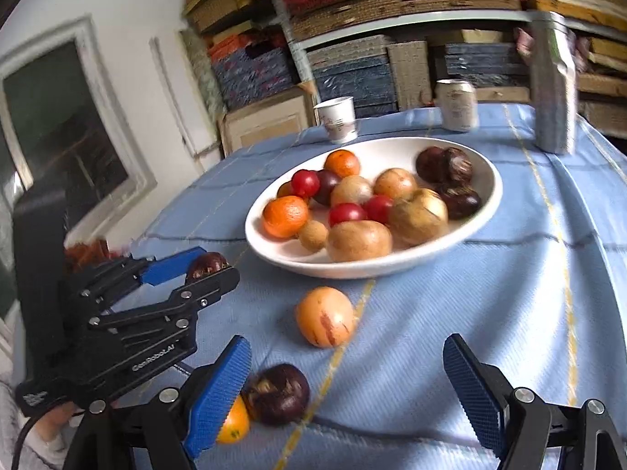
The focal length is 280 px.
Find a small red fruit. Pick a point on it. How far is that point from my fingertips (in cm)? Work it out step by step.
Where the fingertips would meet: at (350, 340), depth ≈ 12.9 cm
Small red fruit: at (342, 212), depth ≈ 23.5 cm
Ahead = object depth - fingertip depth = 23.5 - 12.9 = 10.6 cm
Right of the fingertips ≈ -0.6 cm
Down from the fingertips ≈ -7.9 cm
Straight-line distance = √(ahead² + right² + down²) = √(10.6² + (-0.6)² + (-7.9)²) = 13.2 cm
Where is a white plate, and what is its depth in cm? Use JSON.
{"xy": [388, 153], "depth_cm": 34.8}
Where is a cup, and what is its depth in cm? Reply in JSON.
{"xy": [337, 118], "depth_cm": 46.6}
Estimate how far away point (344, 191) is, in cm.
25.6
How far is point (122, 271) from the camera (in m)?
0.156
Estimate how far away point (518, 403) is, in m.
0.064
